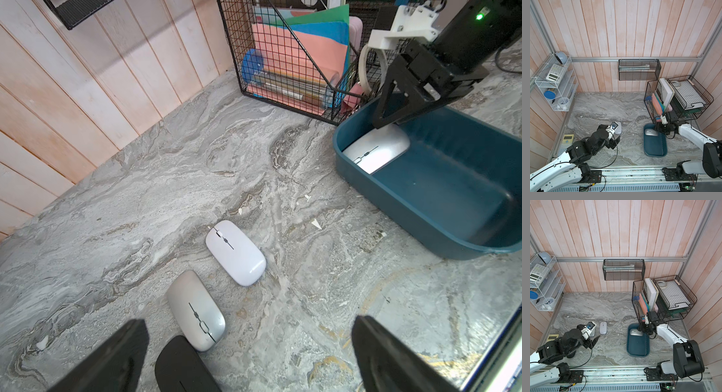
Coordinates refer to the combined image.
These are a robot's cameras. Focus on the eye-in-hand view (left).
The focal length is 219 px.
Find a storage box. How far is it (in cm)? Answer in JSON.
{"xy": [449, 190], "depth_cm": 32.0}
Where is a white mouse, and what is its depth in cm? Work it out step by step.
Location: (235, 253)
Edge pixels: (211, 227), (259, 277)
Size in the image = √((259 - 211)² + (277 - 227)²) = 69 px
Physical size ≈ 10.7 cm
Depth = focal length × physical size / size in the image = 219 × 10.7 / 69 = 34.0 cm
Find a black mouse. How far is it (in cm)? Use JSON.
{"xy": [182, 366], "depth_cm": 28.2}
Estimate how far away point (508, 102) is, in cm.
37.0
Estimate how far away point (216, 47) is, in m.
0.603
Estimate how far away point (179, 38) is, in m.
0.539
